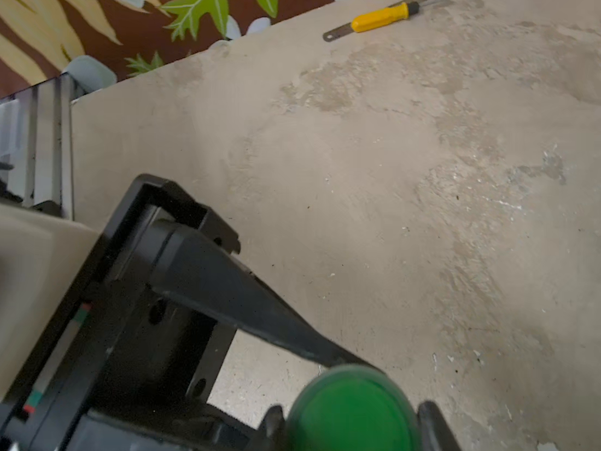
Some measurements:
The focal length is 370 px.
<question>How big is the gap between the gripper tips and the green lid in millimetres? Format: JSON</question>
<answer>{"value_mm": 11}</answer>
